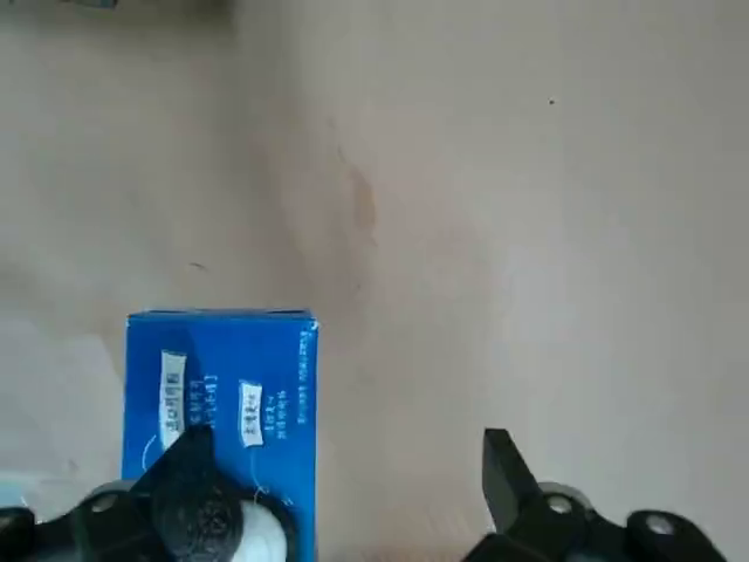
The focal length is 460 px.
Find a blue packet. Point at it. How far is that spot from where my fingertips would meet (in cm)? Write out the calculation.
Where the fingertips would meet: at (352, 434), depth ≈ 15.6 cm
Blue packet: at (235, 371), depth ≈ 17.1 cm
Forward = object depth - fingertip depth = 17.1 - 15.6 = 1.5 cm
Right of the fingertips ≈ -4.5 cm
Down from the fingertips ≈ -1.9 cm
Total distance = √(forward² + right² + down²) = √(1.5² + (-4.5)² + (-1.9)²) = 5.1 cm
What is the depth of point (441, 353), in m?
0.525
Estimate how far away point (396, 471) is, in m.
0.627
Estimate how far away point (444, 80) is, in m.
0.391
